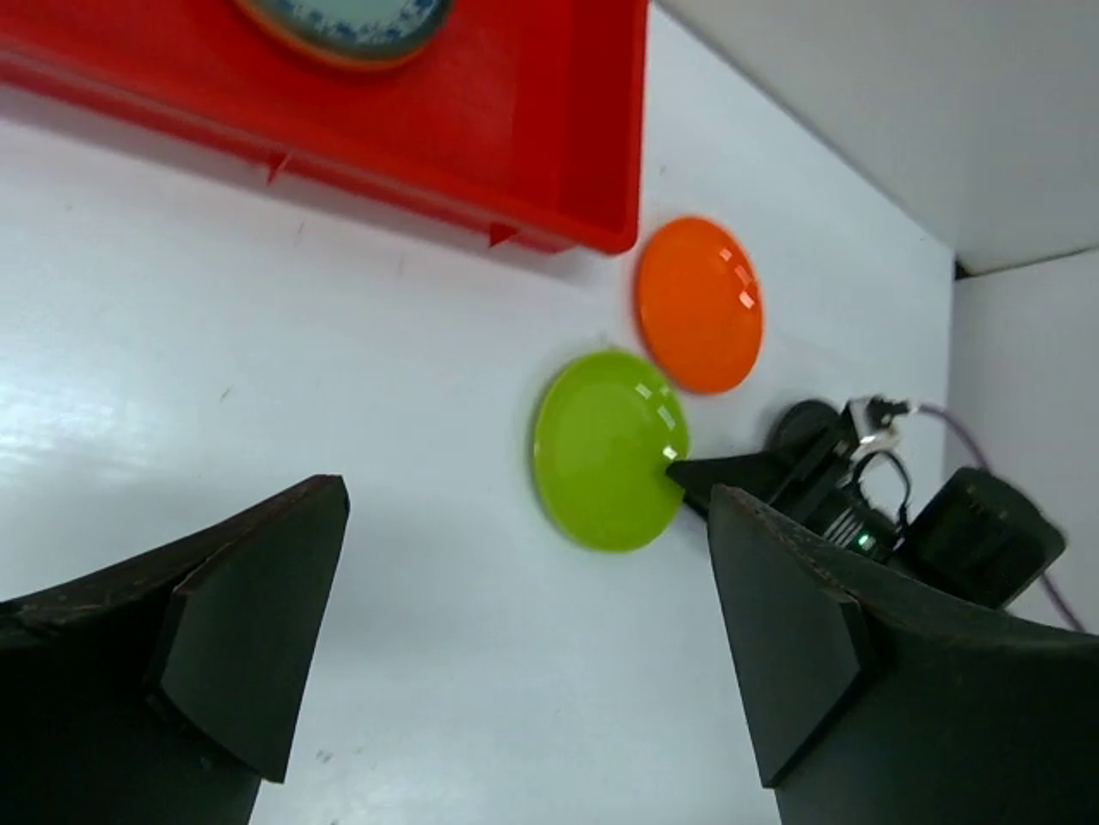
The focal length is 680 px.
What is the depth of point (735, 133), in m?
0.630
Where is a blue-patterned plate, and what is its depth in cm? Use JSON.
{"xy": [346, 33], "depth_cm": 38.2}
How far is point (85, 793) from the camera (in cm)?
7.2
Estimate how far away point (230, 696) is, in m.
0.098
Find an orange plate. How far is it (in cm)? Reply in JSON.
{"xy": [699, 305], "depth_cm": 57.7}
